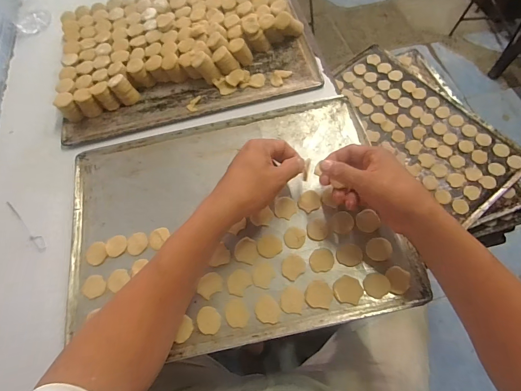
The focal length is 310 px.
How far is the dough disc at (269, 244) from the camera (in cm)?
42.0
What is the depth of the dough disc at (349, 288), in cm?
38.5
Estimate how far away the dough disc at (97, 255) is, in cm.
43.3
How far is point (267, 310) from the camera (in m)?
0.384
